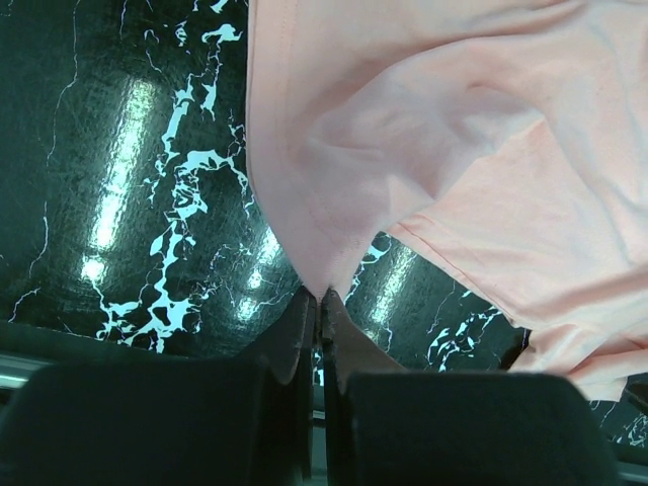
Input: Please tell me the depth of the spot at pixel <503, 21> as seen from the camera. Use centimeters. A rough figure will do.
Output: 27 centimeters
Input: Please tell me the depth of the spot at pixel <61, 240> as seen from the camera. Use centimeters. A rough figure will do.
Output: 26 centimeters
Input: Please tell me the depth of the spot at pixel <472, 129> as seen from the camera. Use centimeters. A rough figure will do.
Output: 27 centimeters
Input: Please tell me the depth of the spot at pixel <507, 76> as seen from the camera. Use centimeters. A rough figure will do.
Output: 28 centimeters
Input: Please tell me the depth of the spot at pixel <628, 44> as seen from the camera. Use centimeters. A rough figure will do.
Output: 30 centimeters
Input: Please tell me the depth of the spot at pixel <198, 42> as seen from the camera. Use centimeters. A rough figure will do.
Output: 24 centimeters
